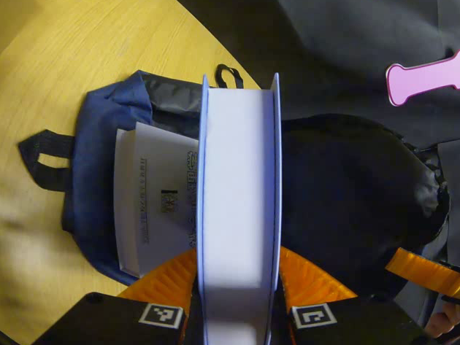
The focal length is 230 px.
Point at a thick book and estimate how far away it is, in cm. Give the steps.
Position in the image: (239, 130)
Endpoints: (197, 216), (280, 216)
Size in pixels = 280 - 197 = 83 px
True size ≈ 4.2 cm
Depth = focal length * true size / size in pixels = 230 * 4.2 / 83 = 11.6 cm
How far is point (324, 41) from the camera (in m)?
0.421
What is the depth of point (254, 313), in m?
0.101
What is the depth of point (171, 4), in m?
0.343
